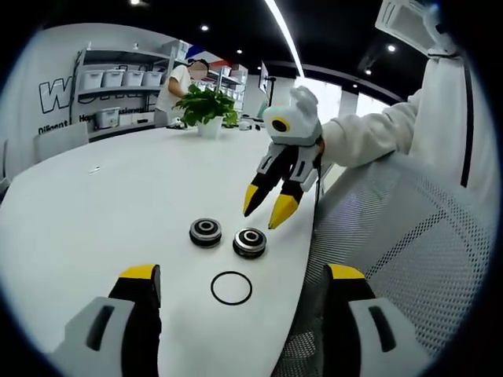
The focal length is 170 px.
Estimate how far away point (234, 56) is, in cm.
369.1
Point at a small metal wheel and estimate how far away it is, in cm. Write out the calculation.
Location: (205, 232)
Edges: (189, 233), (221, 233)
Span in the image = 221 − 189 = 32 px
Physical span ≈ 4.1 cm
Depth = focal length × physical span / span in the image = 170 × 4.1 / 32 = 21.8 cm
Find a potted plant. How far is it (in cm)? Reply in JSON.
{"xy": [208, 107], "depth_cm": 78.3}
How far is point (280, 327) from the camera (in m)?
0.119
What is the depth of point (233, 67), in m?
3.631
